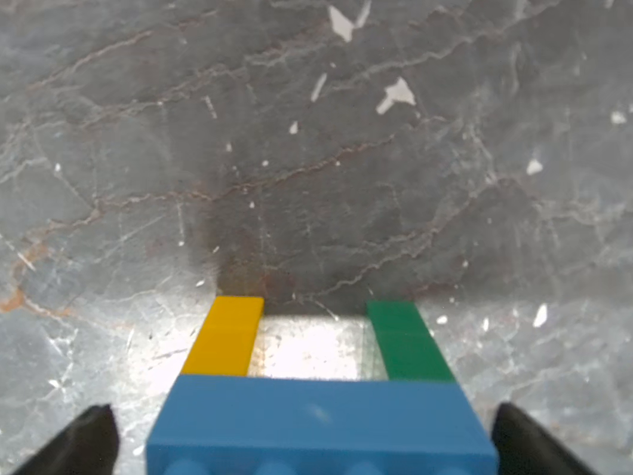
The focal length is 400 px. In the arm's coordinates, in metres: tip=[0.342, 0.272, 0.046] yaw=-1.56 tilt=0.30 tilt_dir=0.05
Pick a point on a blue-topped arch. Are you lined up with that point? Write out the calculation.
Blue-topped arch: at (316, 432)
Spot straight below the gripper: (312, 423)
Offset right in the image ≈ 0.001 m
Offset up in the image ≈ 0.013 m (measured in the arm's xy plane; from this camera angle, the point appears below the landing spot)
Image right, in the arm's axes = (cos(yaw), sin(yaw)) = (cos(-1.56), sin(-1.56)) = (0.011, -1.000)
Image up, in the arm's axes = (-sin(yaw), cos(yaw)) = (1.000, 0.011)
Move = offset right * image right + offset up * image up = 0.001 * (0.011, -1.000) + 0.013 * (1.000, 0.011) = (0.013, -0.001) m
Target = tip + move = (0.342, 0.272) + (0.013, -0.001) = (0.355, 0.271) m
Distance to move = sqrt(0.013^2 + (-0.001)^2) = 0.013 m
Lined up (within 0.02 m)? 0.013 < 0.02, so yes
